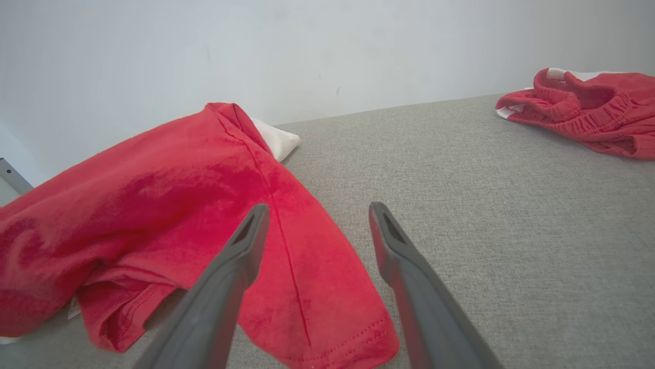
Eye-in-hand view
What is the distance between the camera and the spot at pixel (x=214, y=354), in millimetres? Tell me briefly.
Close to 60 millimetres.
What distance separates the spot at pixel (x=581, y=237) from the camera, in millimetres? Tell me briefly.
Maybe 154 millimetres.
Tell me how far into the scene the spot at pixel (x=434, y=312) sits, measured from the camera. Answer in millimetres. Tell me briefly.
Approximately 65 millimetres.
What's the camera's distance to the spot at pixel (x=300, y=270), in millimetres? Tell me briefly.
Close to 157 millimetres.
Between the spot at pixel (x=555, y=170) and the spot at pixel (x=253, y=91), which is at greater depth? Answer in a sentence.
My answer is the spot at pixel (x=253, y=91).
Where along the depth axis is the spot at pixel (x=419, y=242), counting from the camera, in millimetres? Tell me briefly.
177 millimetres, roughly.
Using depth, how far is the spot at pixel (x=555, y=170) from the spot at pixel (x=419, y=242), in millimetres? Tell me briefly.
Roughly 137 millimetres.
